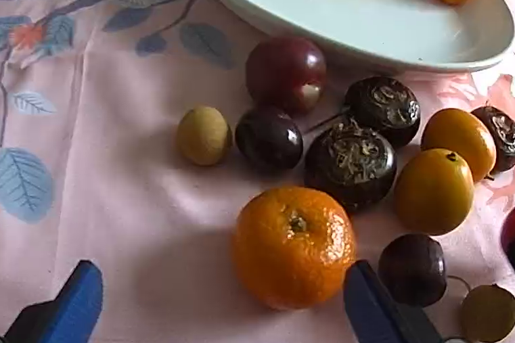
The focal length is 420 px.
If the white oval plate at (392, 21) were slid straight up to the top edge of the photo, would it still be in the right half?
Yes
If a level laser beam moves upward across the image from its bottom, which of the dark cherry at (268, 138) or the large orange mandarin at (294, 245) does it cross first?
The large orange mandarin
